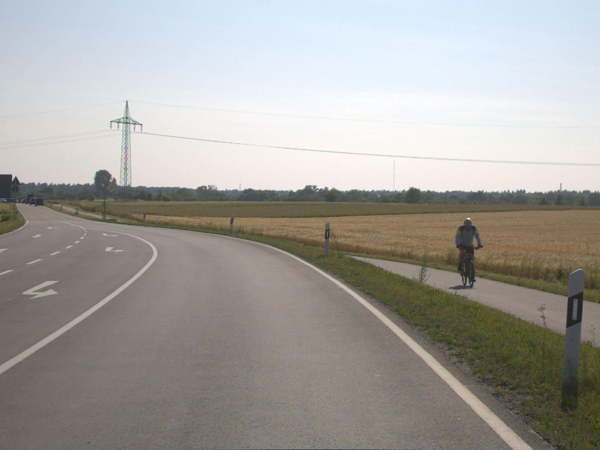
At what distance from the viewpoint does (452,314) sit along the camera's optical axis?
17.8 metres

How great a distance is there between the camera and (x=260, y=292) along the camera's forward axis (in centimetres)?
2208

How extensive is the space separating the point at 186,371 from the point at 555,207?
3.69 meters

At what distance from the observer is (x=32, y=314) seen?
18289mm

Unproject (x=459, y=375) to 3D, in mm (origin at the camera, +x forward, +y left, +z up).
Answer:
(11660, -1445, -1357)

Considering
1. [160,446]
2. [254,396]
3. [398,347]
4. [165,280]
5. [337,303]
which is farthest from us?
[165,280]

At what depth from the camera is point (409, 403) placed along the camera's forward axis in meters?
10.1

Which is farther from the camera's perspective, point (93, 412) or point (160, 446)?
point (93, 412)

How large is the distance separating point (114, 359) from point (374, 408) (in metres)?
3.89

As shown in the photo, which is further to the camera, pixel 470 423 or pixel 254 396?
pixel 254 396

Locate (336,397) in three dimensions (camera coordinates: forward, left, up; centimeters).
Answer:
(1030, -29, -137)

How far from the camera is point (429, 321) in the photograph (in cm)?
1642

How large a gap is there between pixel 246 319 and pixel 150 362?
15.8 feet

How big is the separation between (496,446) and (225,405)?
2.54m

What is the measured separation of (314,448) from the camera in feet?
27.1

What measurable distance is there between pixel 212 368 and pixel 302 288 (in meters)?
10.9

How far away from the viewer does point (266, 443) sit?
833 centimetres

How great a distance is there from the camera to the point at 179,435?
864 centimetres

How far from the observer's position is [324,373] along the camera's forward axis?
1173 cm

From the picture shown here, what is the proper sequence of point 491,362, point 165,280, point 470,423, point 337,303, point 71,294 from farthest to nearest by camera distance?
point 165,280 > point 71,294 > point 337,303 > point 491,362 > point 470,423

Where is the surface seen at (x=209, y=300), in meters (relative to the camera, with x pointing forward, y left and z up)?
(20.26, 1.42, -1.18)

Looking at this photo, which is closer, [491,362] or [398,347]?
[491,362]

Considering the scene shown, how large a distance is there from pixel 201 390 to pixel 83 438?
7.64 ft
